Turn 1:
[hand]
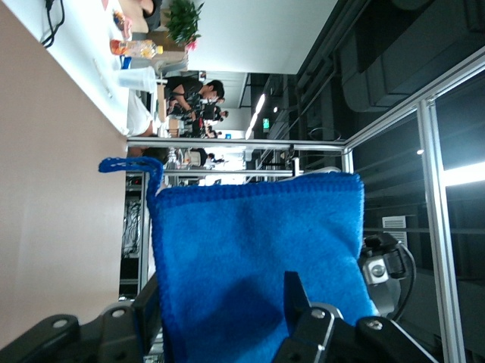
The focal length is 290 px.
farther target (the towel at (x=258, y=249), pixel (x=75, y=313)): Pixel (x=75, y=313).
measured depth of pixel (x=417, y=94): 97.9 centimetres.
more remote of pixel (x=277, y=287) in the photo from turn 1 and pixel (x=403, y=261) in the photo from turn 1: Pixel (x=403, y=261) in the photo from turn 1.
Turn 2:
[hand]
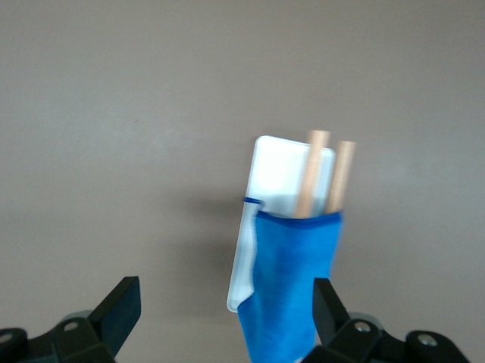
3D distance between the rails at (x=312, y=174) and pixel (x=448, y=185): 28.9 centimetres.
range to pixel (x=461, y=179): 43.4 centimetres.
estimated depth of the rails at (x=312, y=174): 27.1 centimetres.
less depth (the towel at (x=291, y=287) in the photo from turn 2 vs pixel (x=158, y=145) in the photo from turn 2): The towel at (x=291, y=287) in the photo from turn 2.
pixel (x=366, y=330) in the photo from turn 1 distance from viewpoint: 10.2 centimetres.
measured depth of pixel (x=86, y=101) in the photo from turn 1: 100.4 centimetres.
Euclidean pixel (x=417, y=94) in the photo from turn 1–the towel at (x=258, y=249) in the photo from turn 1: 106.2 centimetres.
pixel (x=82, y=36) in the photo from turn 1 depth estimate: 97.2 centimetres.
